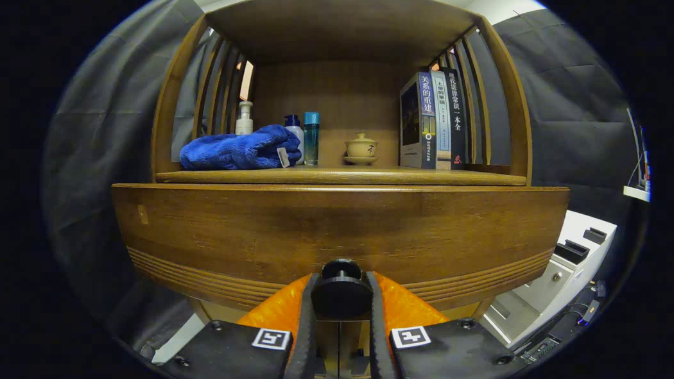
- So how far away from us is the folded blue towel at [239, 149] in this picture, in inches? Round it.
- 10 inches from the camera.
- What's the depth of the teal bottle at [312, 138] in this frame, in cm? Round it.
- Close to 51 centimeters.
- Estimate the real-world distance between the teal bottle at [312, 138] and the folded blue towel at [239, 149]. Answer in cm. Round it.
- About 27 centimeters, straight-line.
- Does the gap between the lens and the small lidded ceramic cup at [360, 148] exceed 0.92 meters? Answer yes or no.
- No
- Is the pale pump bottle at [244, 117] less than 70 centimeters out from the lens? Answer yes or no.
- Yes
